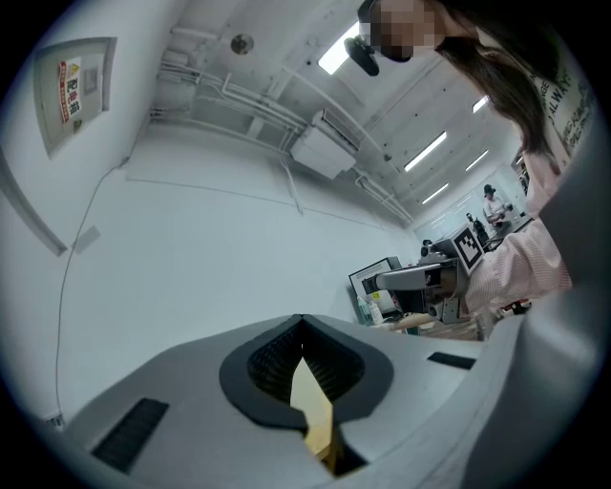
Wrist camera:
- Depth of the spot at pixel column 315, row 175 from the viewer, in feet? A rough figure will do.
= 8
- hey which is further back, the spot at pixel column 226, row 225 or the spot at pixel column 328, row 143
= spot at pixel column 328, row 143
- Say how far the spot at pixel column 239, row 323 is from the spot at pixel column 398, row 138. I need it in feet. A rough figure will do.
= 15
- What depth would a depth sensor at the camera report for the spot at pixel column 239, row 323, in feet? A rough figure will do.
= 2
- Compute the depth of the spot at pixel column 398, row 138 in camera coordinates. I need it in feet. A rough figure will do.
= 9
